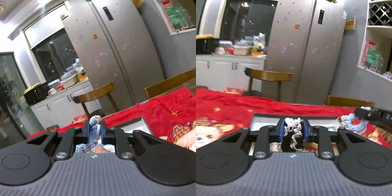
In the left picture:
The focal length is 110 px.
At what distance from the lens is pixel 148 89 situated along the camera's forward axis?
55.7 centimetres

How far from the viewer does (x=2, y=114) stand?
1368mm

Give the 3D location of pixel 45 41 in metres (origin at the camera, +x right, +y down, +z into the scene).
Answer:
(-1.101, -1.171, 1.952)

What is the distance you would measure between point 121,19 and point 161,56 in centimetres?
68.2

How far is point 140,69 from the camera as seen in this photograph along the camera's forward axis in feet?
4.13

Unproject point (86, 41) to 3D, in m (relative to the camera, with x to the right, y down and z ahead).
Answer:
(-0.123, -0.646, 1.184)

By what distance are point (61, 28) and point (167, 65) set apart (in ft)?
6.34

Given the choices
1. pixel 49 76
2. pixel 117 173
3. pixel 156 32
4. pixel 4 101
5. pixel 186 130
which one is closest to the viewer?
pixel 117 173

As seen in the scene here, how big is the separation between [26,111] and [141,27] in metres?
2.48

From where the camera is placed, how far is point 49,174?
4.0 centimetres

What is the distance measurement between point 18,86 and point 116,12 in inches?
88.14

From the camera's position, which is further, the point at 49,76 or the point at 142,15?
the point at 49,76

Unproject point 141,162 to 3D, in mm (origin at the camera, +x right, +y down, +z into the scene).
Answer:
(23, 34, 49)

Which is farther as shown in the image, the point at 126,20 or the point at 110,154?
the point at 126,20

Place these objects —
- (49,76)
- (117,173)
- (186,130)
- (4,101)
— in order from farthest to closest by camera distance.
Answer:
(49,76) > (4,101) > (186,130) > (117,173)

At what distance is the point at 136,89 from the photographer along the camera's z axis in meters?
1.34

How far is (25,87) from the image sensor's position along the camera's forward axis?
6.953 ft

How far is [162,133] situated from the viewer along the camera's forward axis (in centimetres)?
27.0

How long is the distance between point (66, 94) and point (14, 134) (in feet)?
3.96

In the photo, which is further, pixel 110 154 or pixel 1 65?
pixel 1 65

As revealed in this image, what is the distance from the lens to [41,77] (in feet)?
7.04

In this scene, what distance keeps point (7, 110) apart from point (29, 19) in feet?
6.31

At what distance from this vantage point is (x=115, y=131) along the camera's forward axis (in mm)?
92
